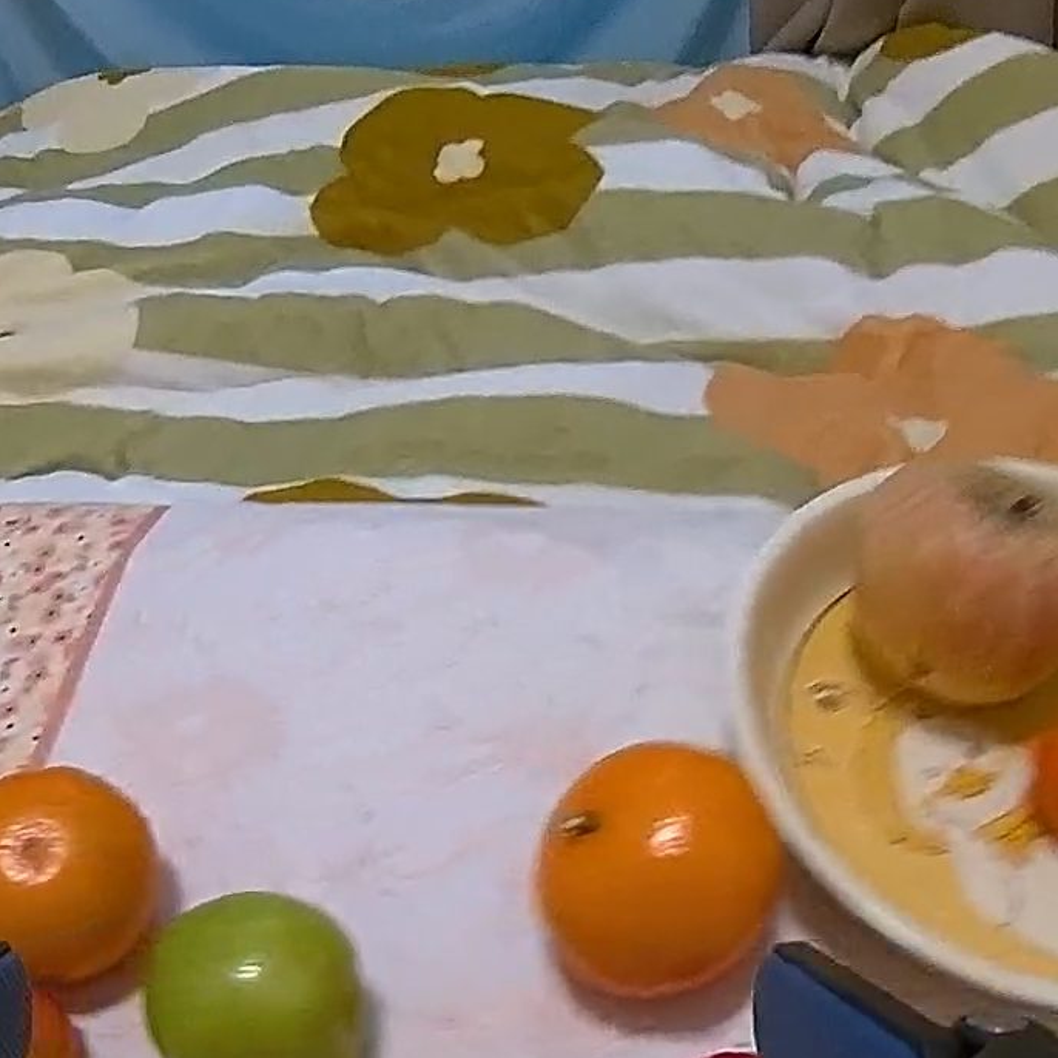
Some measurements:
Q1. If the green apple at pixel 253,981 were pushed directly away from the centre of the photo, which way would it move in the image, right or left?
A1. left

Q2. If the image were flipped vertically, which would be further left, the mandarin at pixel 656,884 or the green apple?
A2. the green apple

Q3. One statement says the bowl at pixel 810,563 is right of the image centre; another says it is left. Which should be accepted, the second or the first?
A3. the first

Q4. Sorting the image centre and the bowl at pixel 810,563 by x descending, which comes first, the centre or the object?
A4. the object

